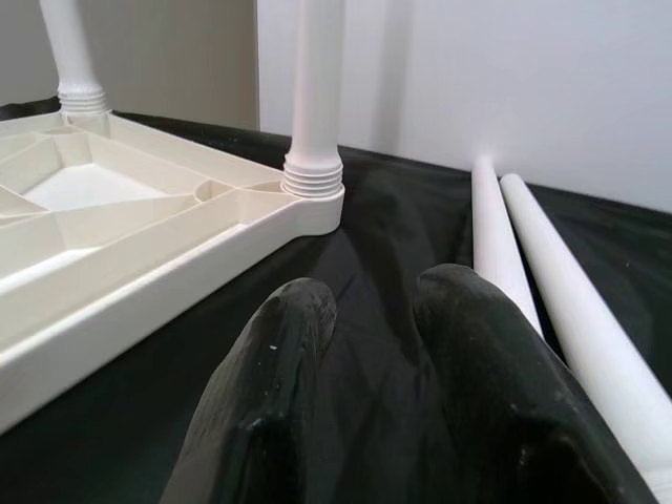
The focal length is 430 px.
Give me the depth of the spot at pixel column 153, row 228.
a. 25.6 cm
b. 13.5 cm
a.
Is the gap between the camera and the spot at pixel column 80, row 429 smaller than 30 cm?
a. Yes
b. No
a.
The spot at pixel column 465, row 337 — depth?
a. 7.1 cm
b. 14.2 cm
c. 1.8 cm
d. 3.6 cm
a.
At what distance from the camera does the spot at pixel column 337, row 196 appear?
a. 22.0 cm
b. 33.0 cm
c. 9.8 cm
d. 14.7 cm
b.
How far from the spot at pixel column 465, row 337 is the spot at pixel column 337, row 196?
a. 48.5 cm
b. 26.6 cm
b.
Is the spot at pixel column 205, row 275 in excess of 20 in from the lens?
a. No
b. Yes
a.
